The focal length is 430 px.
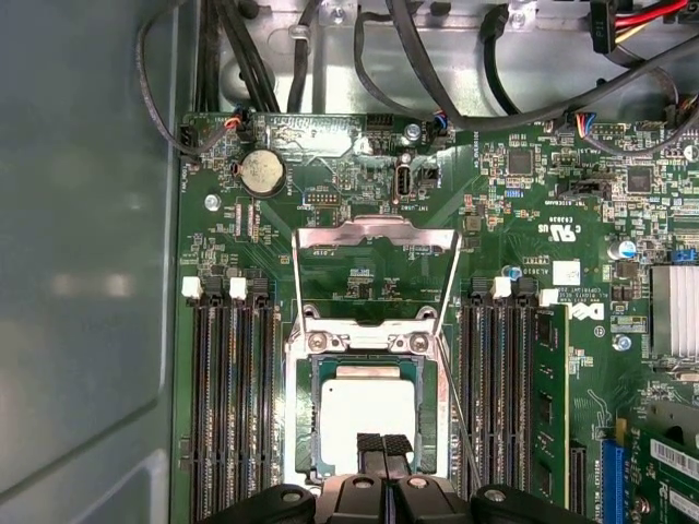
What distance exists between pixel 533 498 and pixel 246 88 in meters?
0.213

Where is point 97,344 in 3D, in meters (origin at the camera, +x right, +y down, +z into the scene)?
(-0.085, 0.026, 0.144)

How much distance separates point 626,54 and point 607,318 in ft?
0.393

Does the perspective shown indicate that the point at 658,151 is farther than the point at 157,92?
Yes

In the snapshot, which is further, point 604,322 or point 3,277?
point 604,322

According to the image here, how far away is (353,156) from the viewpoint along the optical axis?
206mm

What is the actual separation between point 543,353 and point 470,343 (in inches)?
1.24

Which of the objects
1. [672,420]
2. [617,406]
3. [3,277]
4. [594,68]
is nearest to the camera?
[3,277]

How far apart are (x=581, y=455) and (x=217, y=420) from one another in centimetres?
16.5

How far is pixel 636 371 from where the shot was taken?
203 millimetres

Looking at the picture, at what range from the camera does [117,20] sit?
154 millimetres

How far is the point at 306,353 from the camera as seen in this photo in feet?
0.653

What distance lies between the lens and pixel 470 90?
0.727 feet

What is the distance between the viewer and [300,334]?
19.7 centimetres

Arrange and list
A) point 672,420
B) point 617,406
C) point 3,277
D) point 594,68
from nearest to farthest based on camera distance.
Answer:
point 3,277 → point 672,420 → point 617,406 → point 594,68

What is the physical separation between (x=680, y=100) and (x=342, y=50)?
0.554 feet

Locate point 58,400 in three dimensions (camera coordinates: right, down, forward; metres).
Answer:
(-0.085, 0.038, 0.124)

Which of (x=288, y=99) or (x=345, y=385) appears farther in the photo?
(x=288, y=99)

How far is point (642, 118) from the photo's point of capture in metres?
0.222

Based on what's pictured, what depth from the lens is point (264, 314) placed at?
0.655ft

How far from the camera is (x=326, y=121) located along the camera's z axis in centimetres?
20.7

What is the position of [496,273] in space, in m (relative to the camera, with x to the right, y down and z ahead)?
(0.069, 0.003, 0.204)

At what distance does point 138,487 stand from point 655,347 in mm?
240
